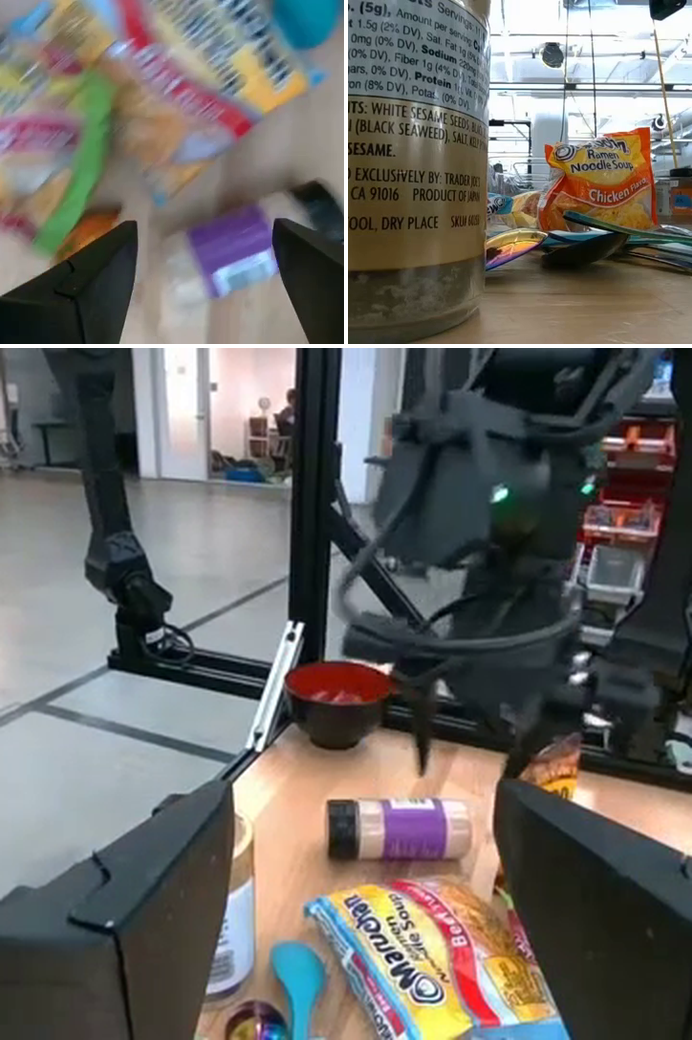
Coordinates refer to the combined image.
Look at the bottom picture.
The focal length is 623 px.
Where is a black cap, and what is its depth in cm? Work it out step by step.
Location: (342, 829)
Endpoints: (342, 800), (342, 857)
Size in pixels = 857 - 800 = 57 px
Actual size ~ 4.4 cm
Distance from the camera = focal length * actual size / size in pixels = 623 * 4.4 / 57 = 48.1 cm
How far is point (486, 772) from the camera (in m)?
0.62
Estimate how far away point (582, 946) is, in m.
0.08
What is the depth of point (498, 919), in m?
0.40
